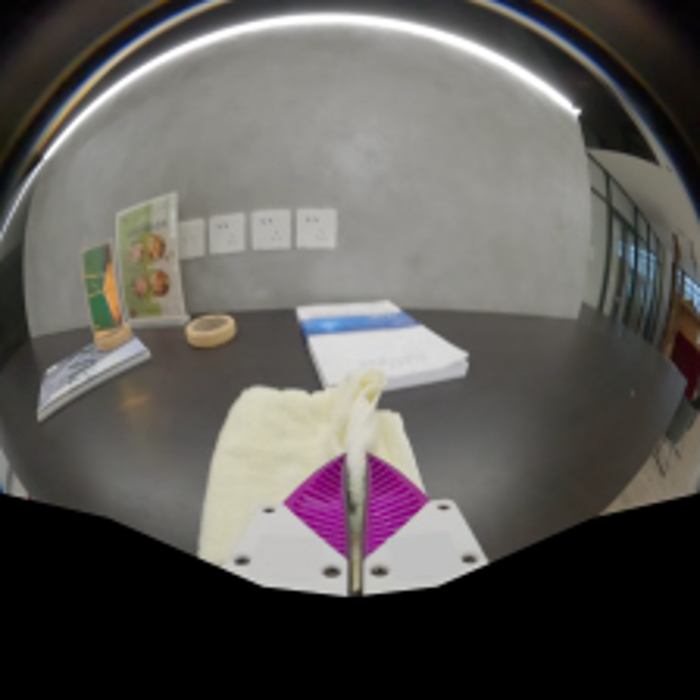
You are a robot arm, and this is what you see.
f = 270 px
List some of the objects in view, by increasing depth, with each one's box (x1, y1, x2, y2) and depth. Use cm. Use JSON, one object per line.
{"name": "white blue book", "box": [297, 300, 469, 391], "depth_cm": 45.4}
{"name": "tape roll", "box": [184, 316, 238, 347], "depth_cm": 49.1}
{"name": "framed food sign", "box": [116, 194, 191, 328], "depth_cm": 50.5}
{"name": "white wall socket", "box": [178, 219, 206, 259], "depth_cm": 51.4}
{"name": "white wall socket", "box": [209, 212, 247, 256], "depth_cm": 52.7}
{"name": "white wall socket", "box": [253, 209, 291, 250], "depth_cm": 54.0}
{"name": "white wall socket", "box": [297, 209, 338, 250], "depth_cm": 55.4}

